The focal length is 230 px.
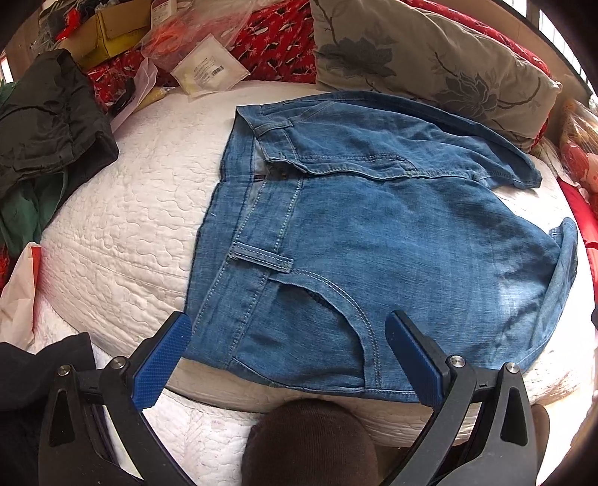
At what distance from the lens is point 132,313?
19.5 cm

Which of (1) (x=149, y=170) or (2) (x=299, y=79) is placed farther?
(2) (x=299, y=79)

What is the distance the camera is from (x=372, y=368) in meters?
0.152

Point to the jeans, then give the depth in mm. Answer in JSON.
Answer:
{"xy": [374, 239], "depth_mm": 180}

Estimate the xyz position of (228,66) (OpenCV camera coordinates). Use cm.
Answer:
(-14.0, -42.2, 40.9)

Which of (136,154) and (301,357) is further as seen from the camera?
(136,154)

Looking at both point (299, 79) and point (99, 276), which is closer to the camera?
point (99, 276)

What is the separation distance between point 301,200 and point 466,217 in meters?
0.180

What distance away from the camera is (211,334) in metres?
0.166

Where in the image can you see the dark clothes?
(48, 123)

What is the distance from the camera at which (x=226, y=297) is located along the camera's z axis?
0.174 meters

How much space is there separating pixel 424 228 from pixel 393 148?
0.363 feet

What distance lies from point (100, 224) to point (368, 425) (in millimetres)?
403

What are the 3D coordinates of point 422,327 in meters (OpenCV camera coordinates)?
(0.110, 0.067, 0.156)

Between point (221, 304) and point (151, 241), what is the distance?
0.111 m

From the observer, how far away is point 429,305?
0.532 feet

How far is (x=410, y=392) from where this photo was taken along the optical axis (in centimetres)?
14.5

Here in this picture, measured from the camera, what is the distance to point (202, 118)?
13.67 inches

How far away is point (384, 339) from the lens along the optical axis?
6.10 inches
